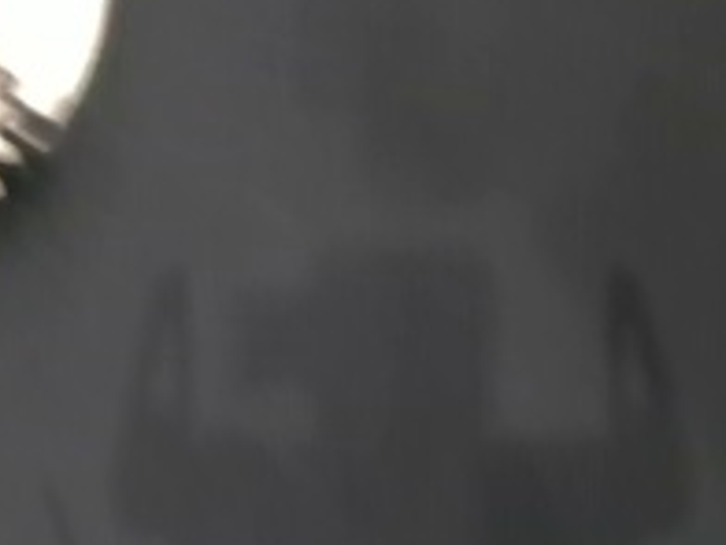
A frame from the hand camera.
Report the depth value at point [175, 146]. 282 millimetres or so.
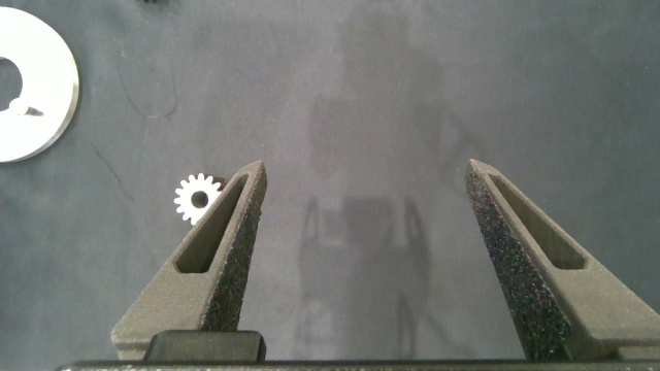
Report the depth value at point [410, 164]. 287 millimetres or so.
